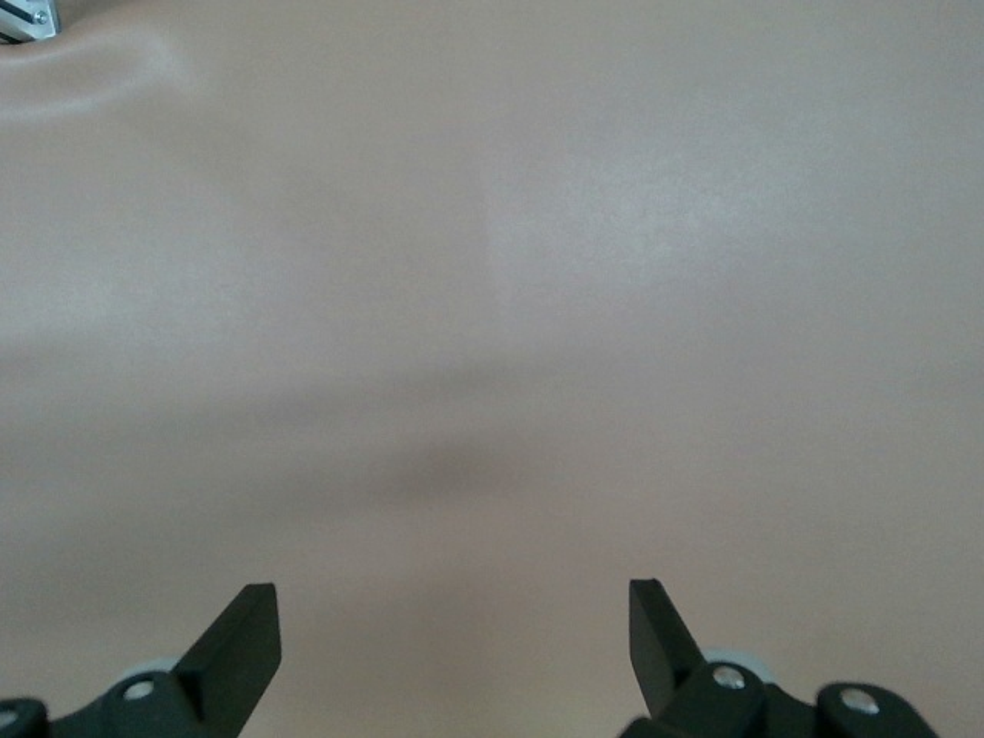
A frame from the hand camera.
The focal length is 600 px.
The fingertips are 0.465 m off the table.
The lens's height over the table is 0.617 m.
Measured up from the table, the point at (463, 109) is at 0.000 m.
